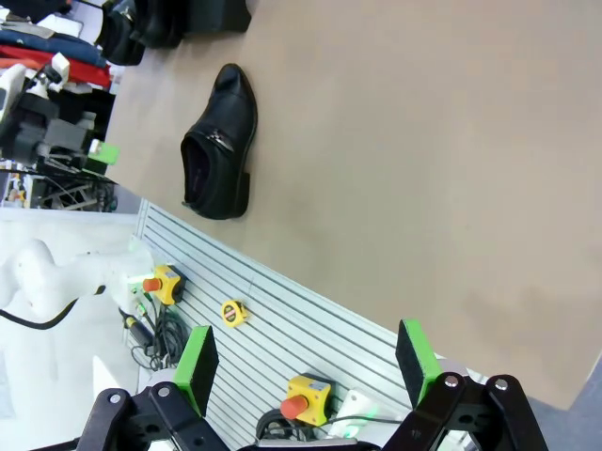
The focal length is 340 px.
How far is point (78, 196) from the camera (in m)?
3.044
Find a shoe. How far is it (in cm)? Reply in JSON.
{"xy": [217, 144], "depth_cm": 48.4}
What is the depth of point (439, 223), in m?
0.375
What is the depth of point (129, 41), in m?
0.609
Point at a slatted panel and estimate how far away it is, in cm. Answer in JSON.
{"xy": [274, 330], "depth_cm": 68.8}
